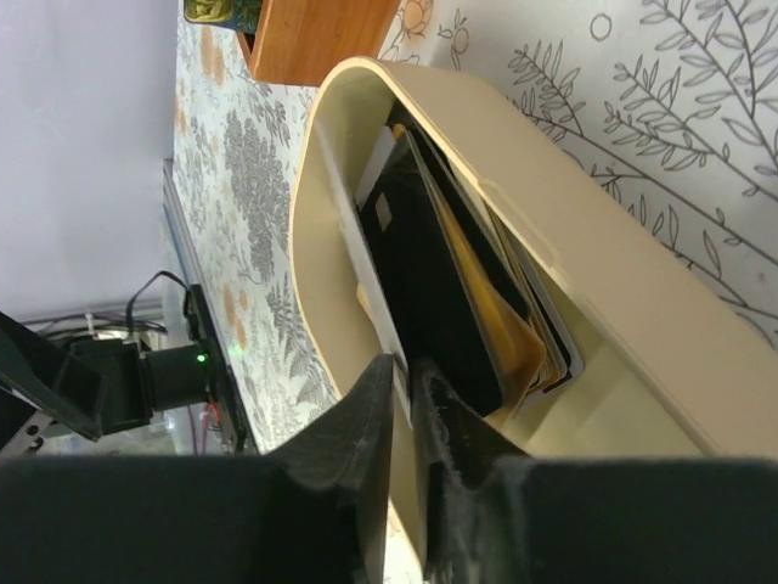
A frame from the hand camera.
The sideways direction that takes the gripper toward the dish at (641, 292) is right.
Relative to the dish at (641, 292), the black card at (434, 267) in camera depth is farther.
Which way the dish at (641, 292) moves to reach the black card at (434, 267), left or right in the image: left.
